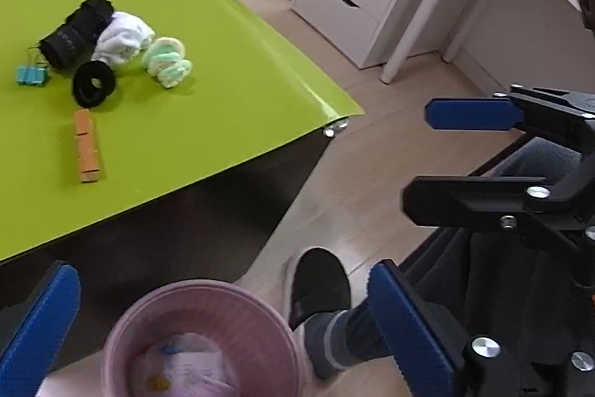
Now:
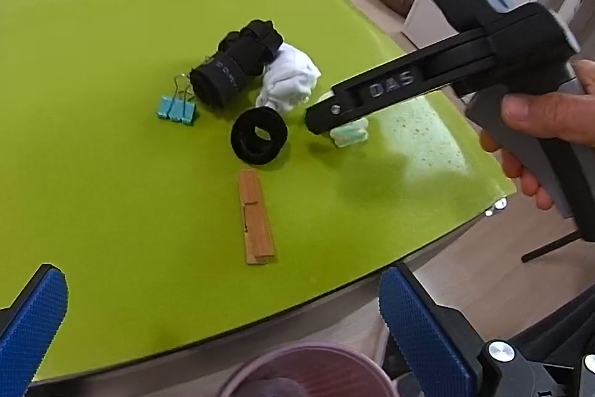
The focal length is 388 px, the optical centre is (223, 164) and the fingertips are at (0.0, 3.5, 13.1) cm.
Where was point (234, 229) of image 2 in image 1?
[70, 158]
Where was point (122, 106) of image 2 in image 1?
out of view
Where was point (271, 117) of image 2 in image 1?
[102, 69]
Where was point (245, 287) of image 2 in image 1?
[77, 199]
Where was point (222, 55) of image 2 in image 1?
[66, 27]
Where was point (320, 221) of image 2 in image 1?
[147, 145]
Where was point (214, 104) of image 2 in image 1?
[59, 66]
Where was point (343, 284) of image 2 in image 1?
[166, 192]
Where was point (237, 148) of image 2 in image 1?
[77, 97]
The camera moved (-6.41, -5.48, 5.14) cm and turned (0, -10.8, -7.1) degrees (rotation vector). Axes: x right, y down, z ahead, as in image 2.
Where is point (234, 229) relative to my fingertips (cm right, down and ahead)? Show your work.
Match in image 1: (70, 158)
Lens distortion: small
With the camera's turn undone = (70, 158) rotated by (0, 10.8, 7.1) degrees = (151, 145)
Parallax in y = 145 - 229 = -84 px
Pixels from centre = 145 - 164 = -19 px
Depth = (focal length × move down - pixels from centre × move ahead) / parallax = (388 × (-5.48) - (-19) × 5.14) / (-84) = (-2126.24 - (-97.66)) / (-84) = -2028.58 / (-84) = 24.1 cm
Right of the camera = (x - centre x) × depth / focal length = (234 - 223) × 24.1 / 388 = 0.7 cm
Down from the camera = (y - centre y) × depth / focal length = (229 - 164) × 24.1 / 388 = 4.0 cm
From the fingertips = (right, down, depth) - fingertips = (0.7, 4.0, 24.1) - (0.0, 3.5, 13.1) = (0.7, 0.5, 11.0) cm
If I closed now, would that point be between the fingertips? no
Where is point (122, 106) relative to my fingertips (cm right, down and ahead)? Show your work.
Match in image 1: out of view, so can't triangulate
Depth by eye ≈ 28.0 cm
Right of the camera ≈ -7.6 cm
Down from the camera ≈ -4.3 cm
From the fingertips = (right, down, depth) - fingertips = (-7.6, -4.3, 28.0) - (0.0, 3.5, 13.1) = (-7.6, -7.8, 14.9) cm
If I closed now, would that point be between the fingertips? no
